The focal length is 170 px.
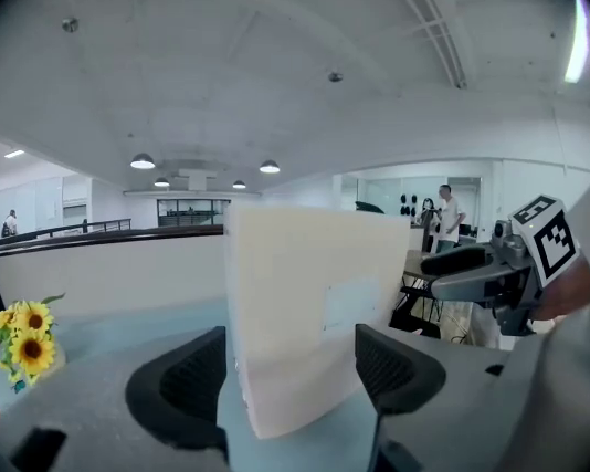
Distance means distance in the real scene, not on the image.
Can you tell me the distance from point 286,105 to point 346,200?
3225mm

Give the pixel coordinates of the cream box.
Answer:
(313,308)

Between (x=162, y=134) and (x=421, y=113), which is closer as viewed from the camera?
(x=421, y=113)

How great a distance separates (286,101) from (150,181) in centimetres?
605.6

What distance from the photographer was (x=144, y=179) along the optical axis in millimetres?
5008

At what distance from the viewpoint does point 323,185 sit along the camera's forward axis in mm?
4880

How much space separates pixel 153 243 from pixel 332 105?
4.316 metres

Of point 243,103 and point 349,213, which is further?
point 243,103

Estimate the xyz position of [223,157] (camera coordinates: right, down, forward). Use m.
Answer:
(-2.574, -2.895, 5.487)

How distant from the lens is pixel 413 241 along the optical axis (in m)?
1.812

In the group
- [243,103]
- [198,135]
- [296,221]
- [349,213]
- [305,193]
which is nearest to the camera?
[296,221]

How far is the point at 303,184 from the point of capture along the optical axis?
5619 millimetres

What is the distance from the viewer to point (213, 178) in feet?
20.675

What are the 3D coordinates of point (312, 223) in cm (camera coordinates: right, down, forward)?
(2.1, -1.5, 20.3)

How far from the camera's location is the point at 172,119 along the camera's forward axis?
3.013m

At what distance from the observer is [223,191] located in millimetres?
7349

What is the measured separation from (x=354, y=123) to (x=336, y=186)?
1.723 m

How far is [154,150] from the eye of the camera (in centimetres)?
399.8
